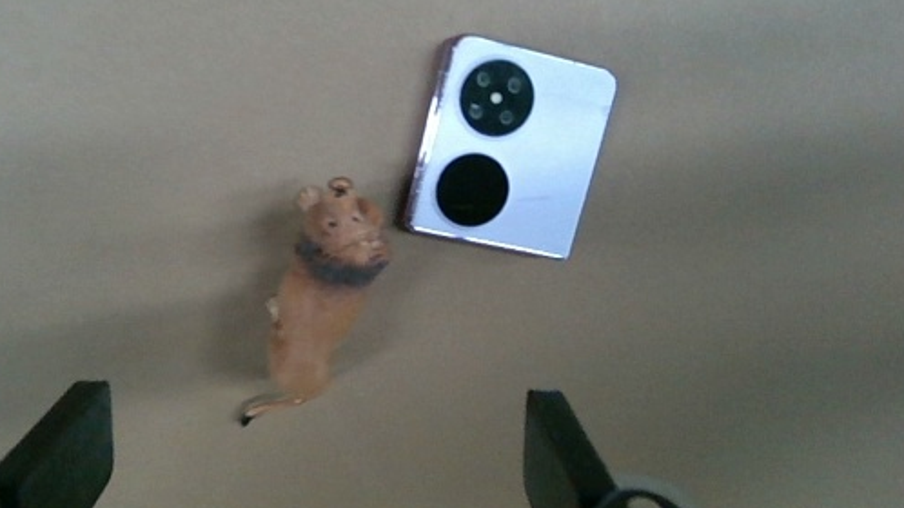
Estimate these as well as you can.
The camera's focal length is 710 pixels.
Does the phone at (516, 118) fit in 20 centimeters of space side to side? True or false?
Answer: True.
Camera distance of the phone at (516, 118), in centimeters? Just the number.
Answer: 29.1
